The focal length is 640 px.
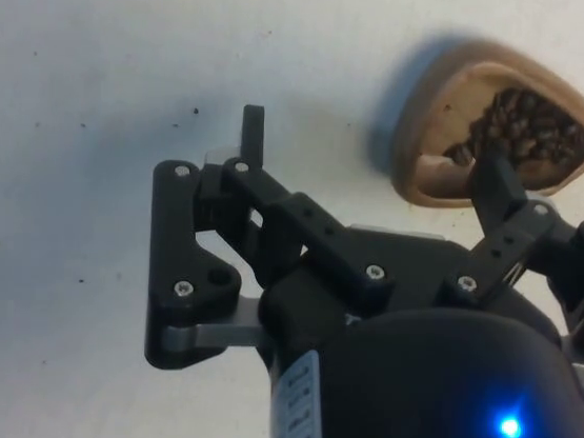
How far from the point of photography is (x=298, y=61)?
0.269m

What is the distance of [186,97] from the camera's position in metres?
0.274

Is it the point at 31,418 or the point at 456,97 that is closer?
the point at 456,97

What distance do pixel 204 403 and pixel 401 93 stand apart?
235 mm

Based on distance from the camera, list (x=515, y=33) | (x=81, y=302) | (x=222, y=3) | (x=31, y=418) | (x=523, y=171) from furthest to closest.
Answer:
1. (x=31, y=418)
2. (x=81, y=302)
3. (x=523, y=171)
4. (x=515, y=33)
5. (x=222, y=3)

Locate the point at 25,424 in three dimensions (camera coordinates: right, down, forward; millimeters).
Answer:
(-166, 129, 400)

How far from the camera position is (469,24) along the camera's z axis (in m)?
0.267

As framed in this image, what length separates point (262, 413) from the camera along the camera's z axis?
0.418 meters

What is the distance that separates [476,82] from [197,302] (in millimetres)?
179

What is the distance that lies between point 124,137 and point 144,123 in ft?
0.038

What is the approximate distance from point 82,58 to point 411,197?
0.493 ft

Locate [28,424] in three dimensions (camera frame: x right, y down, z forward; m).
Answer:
(-0.164, 0.129, 0.400)

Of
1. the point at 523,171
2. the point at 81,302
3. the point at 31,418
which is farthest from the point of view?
the point at 31,418

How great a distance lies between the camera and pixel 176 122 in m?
0.280

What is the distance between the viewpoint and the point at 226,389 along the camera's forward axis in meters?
0.398

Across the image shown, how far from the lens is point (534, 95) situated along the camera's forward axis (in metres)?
0.279

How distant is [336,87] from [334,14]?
0.032 m

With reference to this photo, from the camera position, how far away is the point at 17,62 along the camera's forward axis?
0.842 ft

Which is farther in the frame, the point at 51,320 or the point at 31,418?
the point at 31,418

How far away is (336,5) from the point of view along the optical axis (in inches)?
10.09

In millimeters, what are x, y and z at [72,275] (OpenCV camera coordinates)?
(-113, 29, 328)

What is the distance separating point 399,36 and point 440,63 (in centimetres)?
2.0

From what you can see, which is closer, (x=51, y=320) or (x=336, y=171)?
(x=336, y=171)
